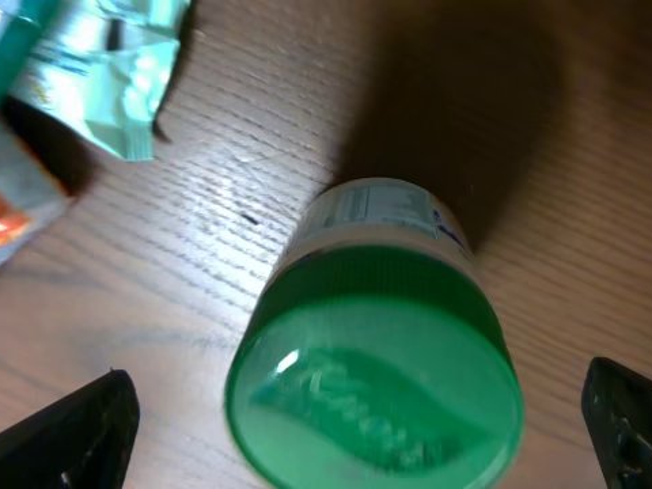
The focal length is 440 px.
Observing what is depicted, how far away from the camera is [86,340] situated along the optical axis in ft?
0.682

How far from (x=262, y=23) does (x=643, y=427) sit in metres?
0.146

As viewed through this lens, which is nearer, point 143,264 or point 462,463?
point 462,463

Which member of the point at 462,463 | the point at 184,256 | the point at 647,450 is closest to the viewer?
the point at 647,450

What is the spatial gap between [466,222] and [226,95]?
0.319ft

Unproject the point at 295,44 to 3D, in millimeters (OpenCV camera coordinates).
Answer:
(-10, -66, 144)

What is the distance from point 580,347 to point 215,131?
6.63 inches

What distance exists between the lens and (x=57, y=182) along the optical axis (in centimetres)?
16.8

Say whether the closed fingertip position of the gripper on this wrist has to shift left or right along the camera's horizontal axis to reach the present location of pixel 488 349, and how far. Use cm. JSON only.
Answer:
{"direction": "right", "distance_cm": 2.7}

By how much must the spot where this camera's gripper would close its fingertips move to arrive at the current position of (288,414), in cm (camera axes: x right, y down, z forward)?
(-1.3, 0.2, 0.1)

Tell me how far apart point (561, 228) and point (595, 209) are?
13mm

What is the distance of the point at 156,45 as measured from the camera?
0.453 feet

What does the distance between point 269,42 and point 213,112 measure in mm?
31

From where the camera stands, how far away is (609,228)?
15.5cm

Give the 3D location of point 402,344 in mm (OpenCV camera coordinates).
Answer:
(15, 20, 87)

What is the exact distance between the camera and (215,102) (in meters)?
0.155

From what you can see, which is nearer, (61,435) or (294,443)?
(61,435)

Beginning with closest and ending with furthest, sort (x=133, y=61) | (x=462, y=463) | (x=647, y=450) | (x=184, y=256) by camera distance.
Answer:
(x=647, y=450), (x=462, y=463), (x=133, y=61), (x=184, y=256)

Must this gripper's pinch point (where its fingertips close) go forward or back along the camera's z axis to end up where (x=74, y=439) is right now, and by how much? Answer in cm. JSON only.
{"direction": "back", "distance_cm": 1.8}

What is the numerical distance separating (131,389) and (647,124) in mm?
170

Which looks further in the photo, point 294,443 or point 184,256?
point 184,256

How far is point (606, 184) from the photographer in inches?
5.87

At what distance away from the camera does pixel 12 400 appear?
230 mm

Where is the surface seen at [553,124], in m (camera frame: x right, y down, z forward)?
(0.077, -0.041, 0.144)

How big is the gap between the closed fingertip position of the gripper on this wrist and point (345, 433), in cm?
0.7

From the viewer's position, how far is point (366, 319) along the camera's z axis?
0.283 ft

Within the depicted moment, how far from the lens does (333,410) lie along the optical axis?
9.4 centimetres
